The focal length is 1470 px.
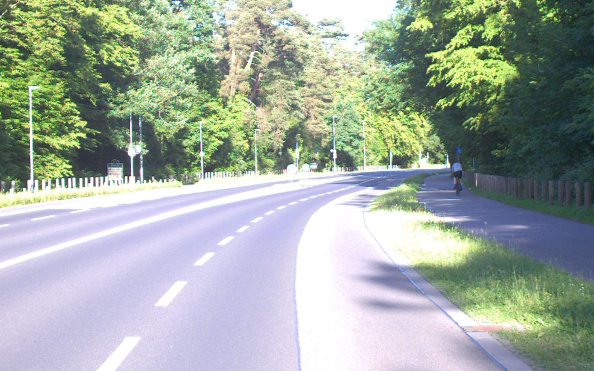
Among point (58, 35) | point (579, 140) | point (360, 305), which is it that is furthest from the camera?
point (58, 35)

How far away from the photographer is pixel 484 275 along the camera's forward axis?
19.2 metres

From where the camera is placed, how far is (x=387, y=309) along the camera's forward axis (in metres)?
15.7

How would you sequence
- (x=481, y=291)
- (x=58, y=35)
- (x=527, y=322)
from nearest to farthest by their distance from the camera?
(x=527, y=322) → (x=481, y=291) → (x=58, y=35)

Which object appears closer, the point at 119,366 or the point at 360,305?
the point at 119,366

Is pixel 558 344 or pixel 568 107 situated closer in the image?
pixel 558 344

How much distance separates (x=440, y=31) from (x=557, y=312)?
2480 inches

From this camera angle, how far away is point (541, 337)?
13169 millimetres

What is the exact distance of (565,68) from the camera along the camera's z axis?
45400mm

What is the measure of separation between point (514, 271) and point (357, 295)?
130 inches

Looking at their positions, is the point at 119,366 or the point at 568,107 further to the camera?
the point at 568,107

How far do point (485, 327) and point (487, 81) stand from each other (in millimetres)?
56825

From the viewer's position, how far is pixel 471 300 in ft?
55.0

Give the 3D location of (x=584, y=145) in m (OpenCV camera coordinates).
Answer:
(8.97, -1.25, 45.79)

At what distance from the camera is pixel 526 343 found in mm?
12719

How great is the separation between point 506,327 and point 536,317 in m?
0.47

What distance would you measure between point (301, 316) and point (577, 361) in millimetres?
3960

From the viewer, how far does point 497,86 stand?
69.4 meters

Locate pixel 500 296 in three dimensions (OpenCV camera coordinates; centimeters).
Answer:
(231, 125, 1659)

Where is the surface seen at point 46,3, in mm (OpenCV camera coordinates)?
(-13534, -9755, 79056)

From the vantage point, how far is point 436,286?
61.8 feet

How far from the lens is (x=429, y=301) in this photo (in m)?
16.9

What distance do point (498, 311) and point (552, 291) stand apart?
3.45 feet
